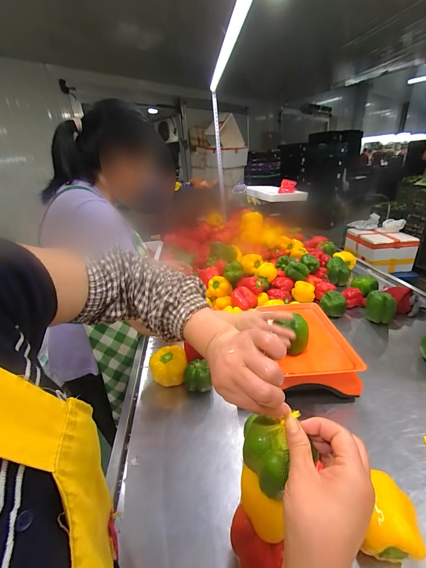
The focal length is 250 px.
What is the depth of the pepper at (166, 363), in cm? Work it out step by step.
Edges: (167, 345), (167, 387)
Physical span: about 11.7 cm
Span in pixels = 387 - 345 = 42 px
Depth = focal length * physical span / span in pixels = 250 * 11.7 / 42 = 69.6 cm
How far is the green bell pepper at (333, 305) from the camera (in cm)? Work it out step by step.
Edges: (333, 290), (333, 318)
Physical span: about 10.4 cm
Span in pixels = 318 - 290 = 28 px
Depth = focal length * physical span / span in pixels = 250 * 10.4 / 28 = 92.9 cm
